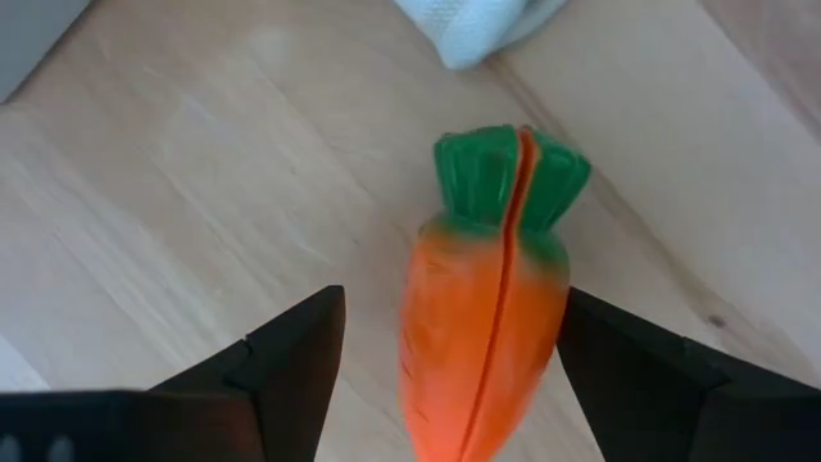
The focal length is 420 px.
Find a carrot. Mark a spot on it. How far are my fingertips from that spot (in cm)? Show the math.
Where the fingertips would meet: at (452, 307), depth ≈ 11.0 cm
Carrot: at (485, 293), depth ≈ 8.4 cm
Ahead = object depth - fingertip depth = 8.4 - 11.0 = -2.6 cm
Right of the fingertips ≈ 0.4 cm
Down from the fingertips ≈ -0.7 cm
Straight-line distance = sqrt(ahead^2 + right^2 + down^2) = sqrt((-2.6)^2 + 0.4^2 + (-0.7)^2) = 2.7 cm
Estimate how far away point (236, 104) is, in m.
0.125
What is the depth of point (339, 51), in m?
0.117
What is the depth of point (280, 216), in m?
0.129
